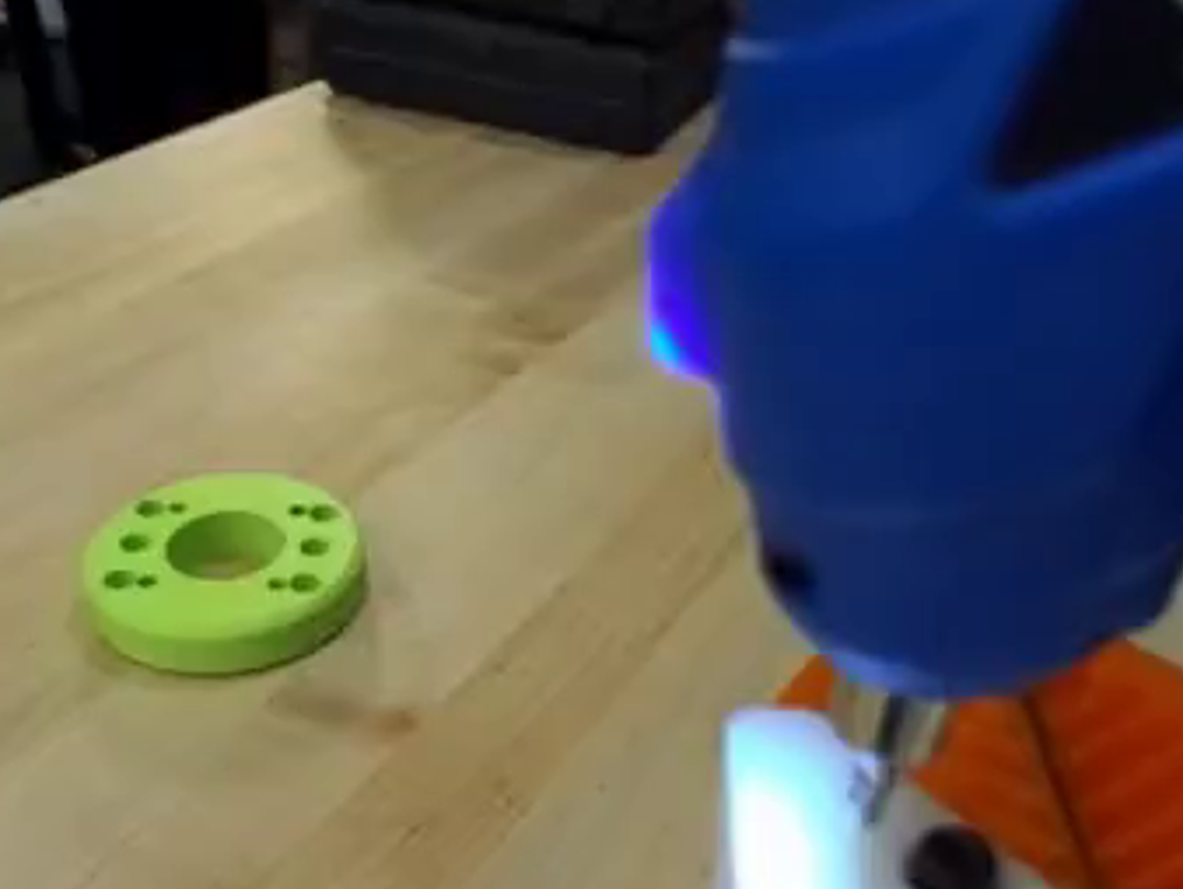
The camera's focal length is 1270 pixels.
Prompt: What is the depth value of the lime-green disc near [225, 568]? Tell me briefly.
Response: The distance from the camera to the lime-green disc near [225, 568] is 44.1 cm.

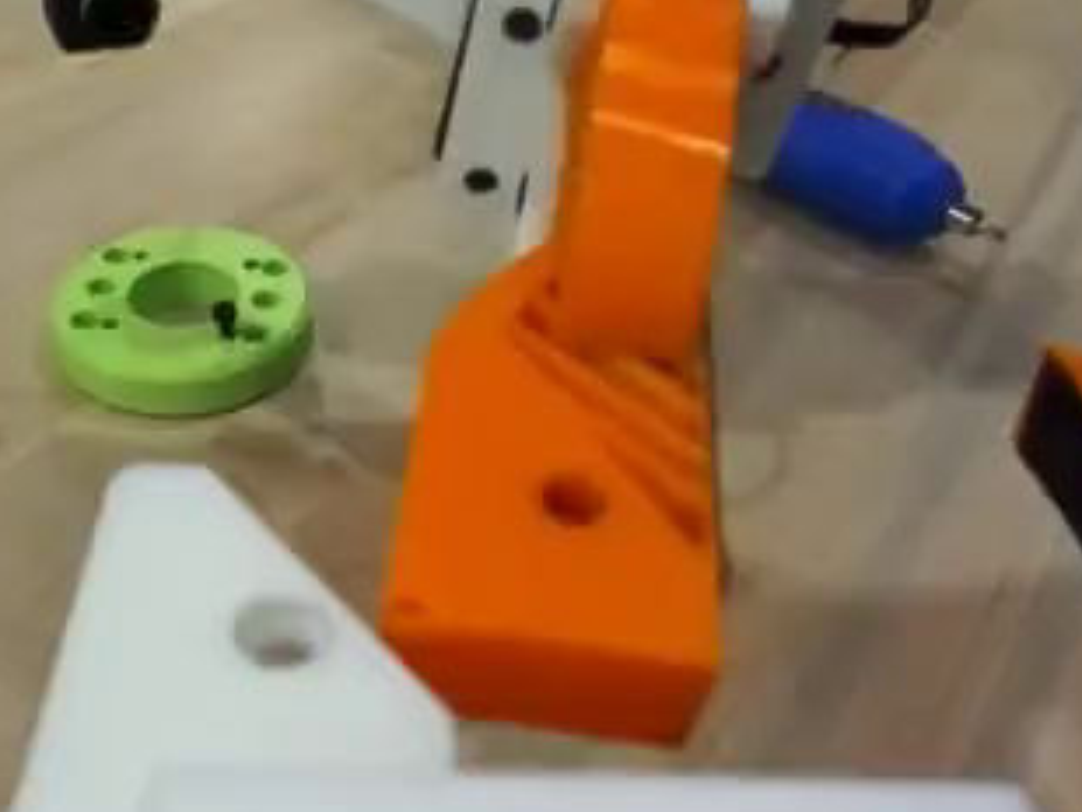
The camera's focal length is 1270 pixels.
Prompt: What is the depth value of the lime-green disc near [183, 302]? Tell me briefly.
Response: The distance from the camera to the lime-green disc near [183, 302] is 46.5 cm.

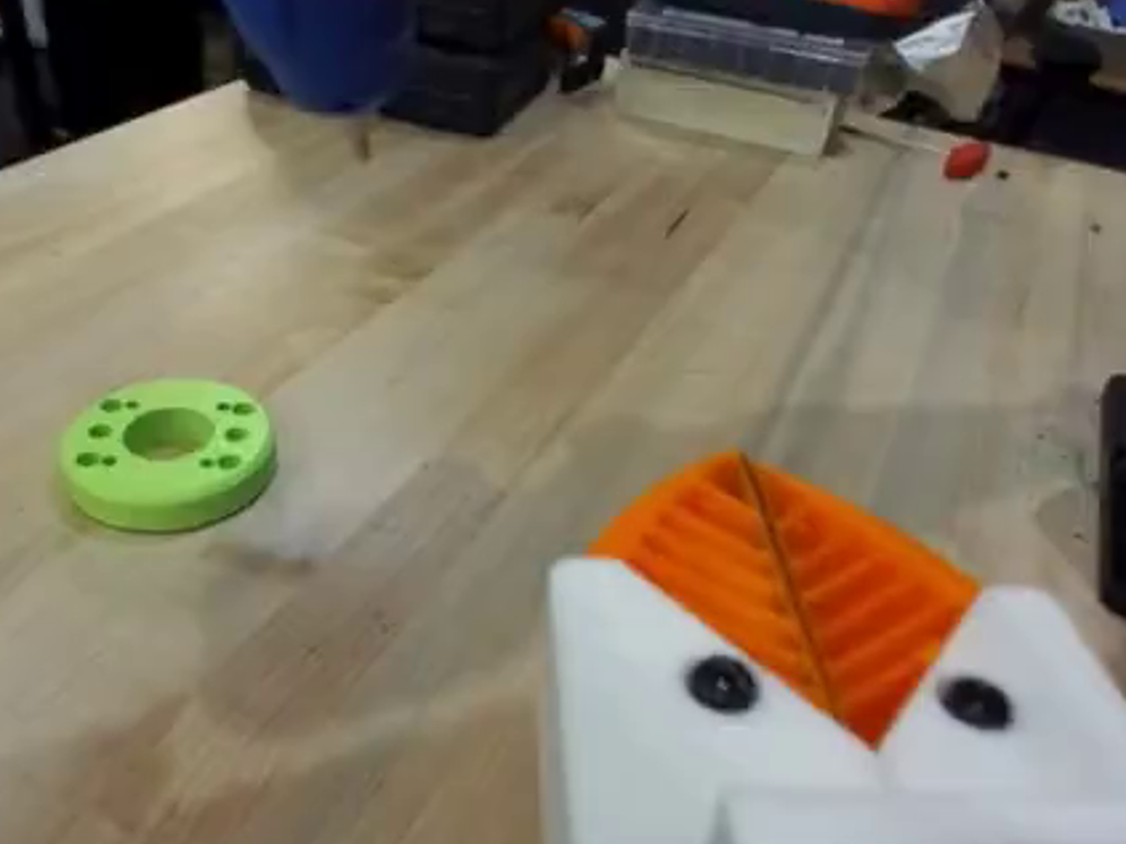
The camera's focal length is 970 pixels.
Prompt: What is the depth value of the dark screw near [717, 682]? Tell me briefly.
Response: The distance from the camera to the dark screw near [717, 682] is 11.3 cm.

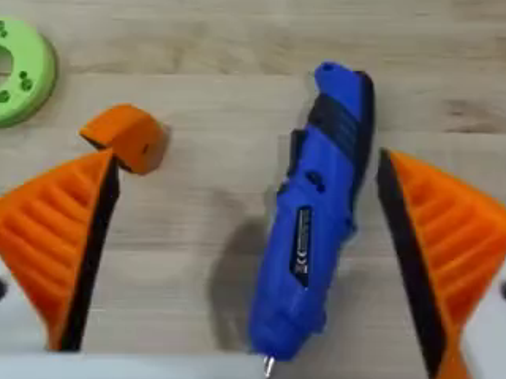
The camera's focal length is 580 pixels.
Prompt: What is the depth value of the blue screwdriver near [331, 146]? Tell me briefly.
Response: The distance from the camera to the blue screwdriver near [331, 146] is 39.5 cm.

